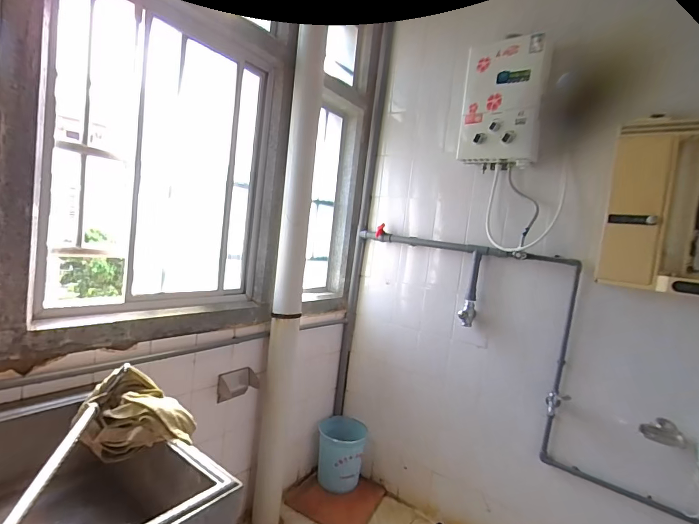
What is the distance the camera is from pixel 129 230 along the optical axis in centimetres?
112.8

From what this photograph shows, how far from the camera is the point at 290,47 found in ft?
4.617

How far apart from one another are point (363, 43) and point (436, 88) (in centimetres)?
48.9

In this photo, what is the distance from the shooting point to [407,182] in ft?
6.108

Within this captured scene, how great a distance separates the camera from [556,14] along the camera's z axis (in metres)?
1.352

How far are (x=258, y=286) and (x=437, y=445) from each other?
1.071 m

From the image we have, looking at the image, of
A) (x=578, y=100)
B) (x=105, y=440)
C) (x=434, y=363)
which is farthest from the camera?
(x=434, y=363)

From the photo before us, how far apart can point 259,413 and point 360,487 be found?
27.15 inches

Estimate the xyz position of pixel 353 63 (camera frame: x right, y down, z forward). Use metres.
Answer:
(0.018, -0.974, 1.853)

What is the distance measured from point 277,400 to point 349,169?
1130mm

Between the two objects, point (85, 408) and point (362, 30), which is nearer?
point (85, 408)

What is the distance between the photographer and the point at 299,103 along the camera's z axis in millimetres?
1391

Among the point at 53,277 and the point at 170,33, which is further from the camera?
the point at 170,33

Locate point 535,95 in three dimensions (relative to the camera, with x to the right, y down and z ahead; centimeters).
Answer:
(68.9, -62.0, 140.5)

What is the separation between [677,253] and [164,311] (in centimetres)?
164.2

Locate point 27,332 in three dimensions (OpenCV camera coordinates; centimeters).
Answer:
(-77.8, 17.0, 91.2)

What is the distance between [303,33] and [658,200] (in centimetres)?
133.6

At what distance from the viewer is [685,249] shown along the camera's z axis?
1.230 meters

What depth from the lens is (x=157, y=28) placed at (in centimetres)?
109.2

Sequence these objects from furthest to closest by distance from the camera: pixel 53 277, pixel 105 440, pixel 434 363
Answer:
pixel 434 363
pixel 53 277
pixel 105 440

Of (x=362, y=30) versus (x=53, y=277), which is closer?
(x=53, y=277)

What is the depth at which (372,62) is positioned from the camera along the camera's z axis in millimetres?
1857

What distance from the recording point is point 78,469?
0.898m
